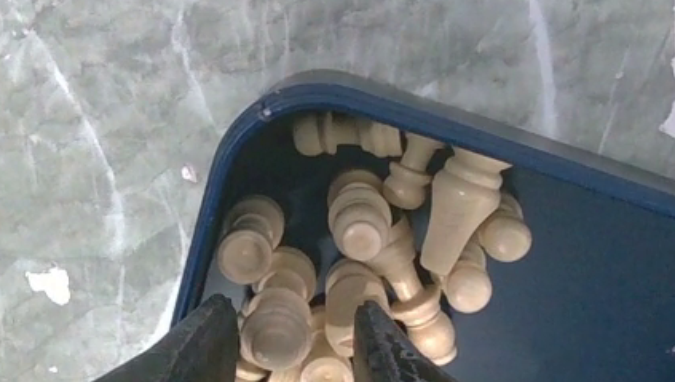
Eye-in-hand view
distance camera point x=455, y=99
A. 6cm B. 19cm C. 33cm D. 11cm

B

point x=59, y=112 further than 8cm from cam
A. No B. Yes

B

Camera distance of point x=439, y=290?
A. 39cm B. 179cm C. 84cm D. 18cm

D

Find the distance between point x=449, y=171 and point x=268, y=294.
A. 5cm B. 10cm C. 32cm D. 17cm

A

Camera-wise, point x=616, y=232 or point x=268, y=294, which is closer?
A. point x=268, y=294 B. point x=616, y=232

A

